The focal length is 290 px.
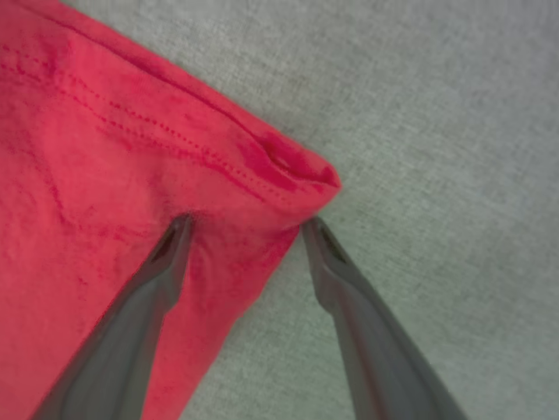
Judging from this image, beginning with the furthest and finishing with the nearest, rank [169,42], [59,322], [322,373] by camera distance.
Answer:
[322,373] → [59,322] → [169,42]

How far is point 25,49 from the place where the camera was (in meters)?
0.072

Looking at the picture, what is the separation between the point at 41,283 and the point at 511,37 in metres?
0.177

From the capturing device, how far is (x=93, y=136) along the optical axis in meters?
0.080

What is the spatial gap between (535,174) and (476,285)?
0.147ft

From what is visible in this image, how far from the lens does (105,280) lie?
9.4 cm

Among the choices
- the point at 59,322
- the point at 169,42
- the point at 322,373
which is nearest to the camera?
the point at 169,42

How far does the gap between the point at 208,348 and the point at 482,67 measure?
132mm

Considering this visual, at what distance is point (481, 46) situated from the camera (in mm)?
92

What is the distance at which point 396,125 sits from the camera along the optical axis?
0.304 feet

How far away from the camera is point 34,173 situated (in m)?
0.081

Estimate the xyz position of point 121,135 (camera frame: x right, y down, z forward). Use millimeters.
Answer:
(-48, -23, 81)

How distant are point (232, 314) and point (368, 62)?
9.3cm

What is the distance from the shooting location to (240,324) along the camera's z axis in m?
0.103

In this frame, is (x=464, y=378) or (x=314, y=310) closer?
(x=314, y=310)

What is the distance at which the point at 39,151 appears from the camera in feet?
0.262

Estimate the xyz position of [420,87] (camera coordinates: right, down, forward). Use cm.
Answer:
(4.3, -3.7, 9.1)

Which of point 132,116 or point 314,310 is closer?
point 132,116

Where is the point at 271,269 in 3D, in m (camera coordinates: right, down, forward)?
(-0.003, 0.020, 0.098)

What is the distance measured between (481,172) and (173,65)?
0.105 meters

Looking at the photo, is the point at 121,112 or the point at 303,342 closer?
the point at 121,112

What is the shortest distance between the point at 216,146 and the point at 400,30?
64mm

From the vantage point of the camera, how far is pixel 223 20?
74 millimetres
